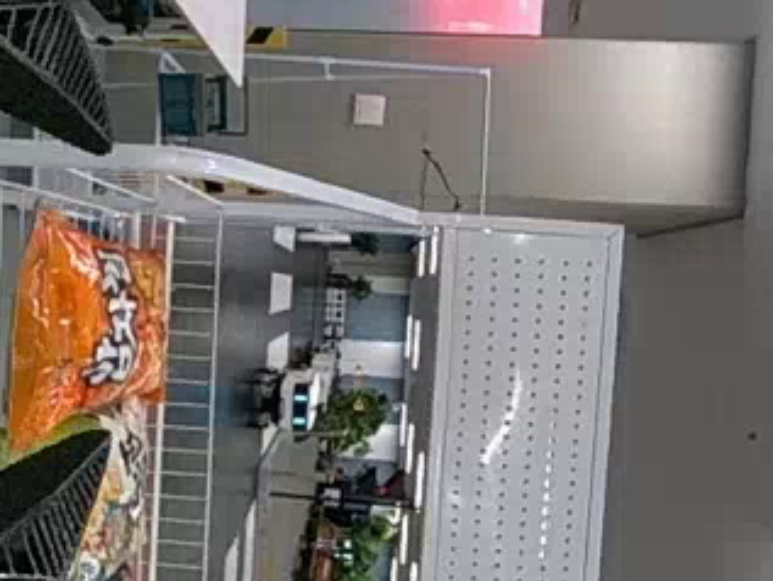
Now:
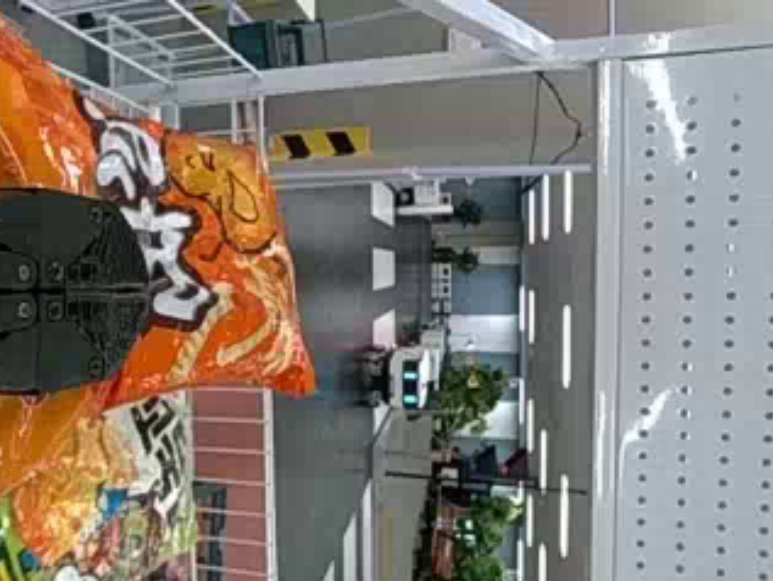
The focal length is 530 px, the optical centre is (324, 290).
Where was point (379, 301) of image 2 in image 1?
[274, 325]
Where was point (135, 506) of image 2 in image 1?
[120, 512]
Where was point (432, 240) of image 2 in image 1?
[329, 266]
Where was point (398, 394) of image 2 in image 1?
[288, 416]
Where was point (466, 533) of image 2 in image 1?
[345, 552]
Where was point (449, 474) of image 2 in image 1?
[332, 495]
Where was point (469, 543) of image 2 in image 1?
[347, 562]
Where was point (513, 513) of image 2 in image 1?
[389, 532]
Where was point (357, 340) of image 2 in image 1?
[250, 362]
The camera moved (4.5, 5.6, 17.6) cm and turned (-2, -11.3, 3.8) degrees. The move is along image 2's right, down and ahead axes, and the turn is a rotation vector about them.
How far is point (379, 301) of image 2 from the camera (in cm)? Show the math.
In image 1: (274, 325)
Lens distortion: small
Corrected for the turn = (274, 325) rotated by (2, 11.3, -3.8) degrees = (381, 306)
Shift in y = 306 − 301 = 5 px, too small to triangulate
Depth ≈ 701.1 cm
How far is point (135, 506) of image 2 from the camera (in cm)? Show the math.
In image 1: (120, 512)
Lens distortion: small
Corrected for the turn = (120, 512) rotated by (2, 11.3, -3.8) degrees = (248, 489)
Shift in x = 248 − 135 = 113 px
Pixels from centre = 248 − 324 = -76 px
Depth = (focal length × move right − pixels from centre × move ahead) / shift = (530 × 4.5 − (-76) × 17.6) / 113 = (2385 − (-1337.6)) / 113 = 3722.6 / 113 = 32.9 cm
